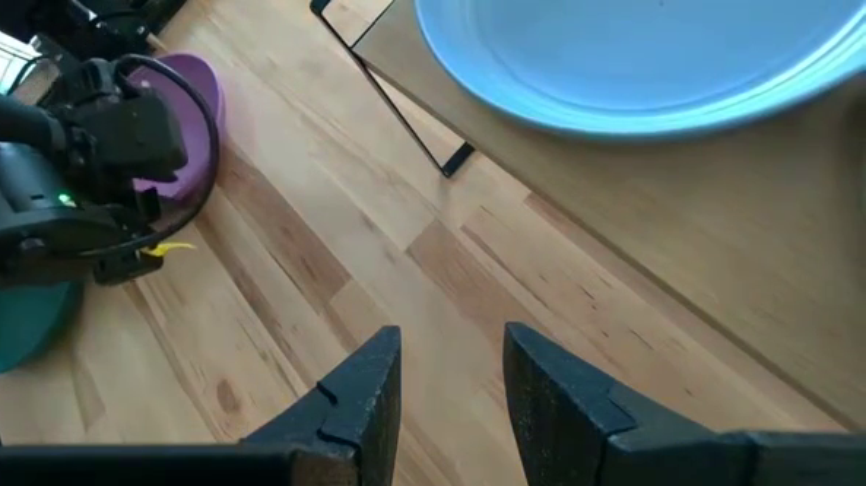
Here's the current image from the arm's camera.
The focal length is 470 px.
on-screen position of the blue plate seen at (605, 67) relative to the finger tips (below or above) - above
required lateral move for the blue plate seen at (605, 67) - right
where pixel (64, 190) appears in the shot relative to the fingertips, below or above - above
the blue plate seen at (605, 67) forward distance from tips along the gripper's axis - 11 centimeters
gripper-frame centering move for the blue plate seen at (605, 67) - right: 7 centimeters; up: 6 centimeters
